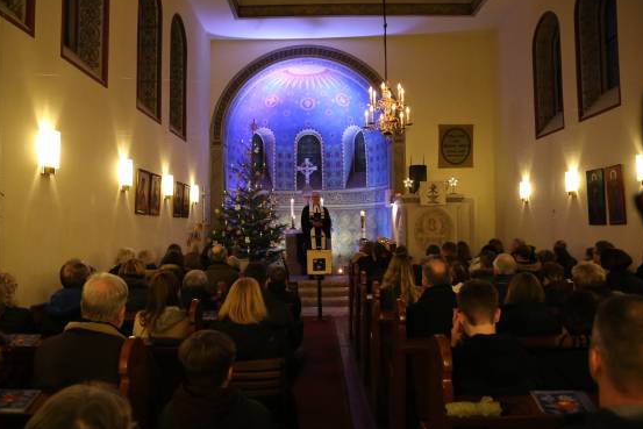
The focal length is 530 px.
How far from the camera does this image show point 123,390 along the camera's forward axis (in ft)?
8.87

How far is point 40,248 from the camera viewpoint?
5870mm

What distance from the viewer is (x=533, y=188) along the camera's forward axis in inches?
492

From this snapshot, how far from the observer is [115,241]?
8067mm

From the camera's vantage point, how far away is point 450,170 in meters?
14.9

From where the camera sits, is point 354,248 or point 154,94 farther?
point 354,248

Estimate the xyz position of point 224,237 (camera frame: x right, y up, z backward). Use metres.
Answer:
(-2.42, -0.58, -13.20)

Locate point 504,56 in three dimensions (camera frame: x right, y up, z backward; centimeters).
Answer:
(482, 418, -1421)

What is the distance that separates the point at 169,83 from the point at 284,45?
15.9 ft

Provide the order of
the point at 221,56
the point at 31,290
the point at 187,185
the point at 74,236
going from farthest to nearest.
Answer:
the point at 221,56 > the point at 187,185 > the point at 74,236 > the point at 31,290

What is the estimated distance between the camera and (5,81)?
5.16m

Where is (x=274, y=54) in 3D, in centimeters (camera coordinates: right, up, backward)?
(-133, 456, -1506)

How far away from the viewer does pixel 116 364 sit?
3.01 metres

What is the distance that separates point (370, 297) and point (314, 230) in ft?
24.5

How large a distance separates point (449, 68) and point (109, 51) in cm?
987

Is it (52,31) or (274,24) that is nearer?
(52,31)

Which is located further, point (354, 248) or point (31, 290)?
point (354, 248)

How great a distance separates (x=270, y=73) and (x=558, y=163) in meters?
8.71

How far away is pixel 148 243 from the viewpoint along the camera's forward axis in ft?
31.4

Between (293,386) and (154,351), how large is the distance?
273 centimetres

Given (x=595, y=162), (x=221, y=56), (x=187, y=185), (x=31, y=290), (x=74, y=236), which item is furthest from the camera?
(x=221, y=56)

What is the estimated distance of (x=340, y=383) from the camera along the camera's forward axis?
6.41 metres

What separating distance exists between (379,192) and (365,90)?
10.2 ft
